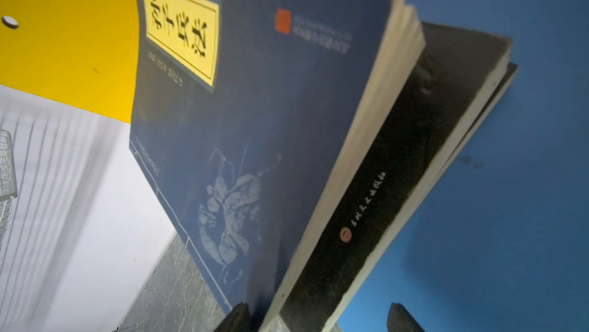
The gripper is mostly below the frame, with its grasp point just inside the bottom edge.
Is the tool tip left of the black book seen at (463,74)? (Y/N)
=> Y.
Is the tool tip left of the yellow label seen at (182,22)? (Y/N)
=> N.
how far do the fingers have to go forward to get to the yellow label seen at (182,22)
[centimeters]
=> Approximately 9.2 cm.
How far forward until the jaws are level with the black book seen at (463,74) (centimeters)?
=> Approximately 2.3 cm.
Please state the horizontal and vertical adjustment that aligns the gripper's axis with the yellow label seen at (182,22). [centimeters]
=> 7.5 cm left, then 11.0 cm up.
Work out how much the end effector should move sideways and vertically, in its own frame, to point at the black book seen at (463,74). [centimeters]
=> 5.1 cm right, then 8.6 cm up.
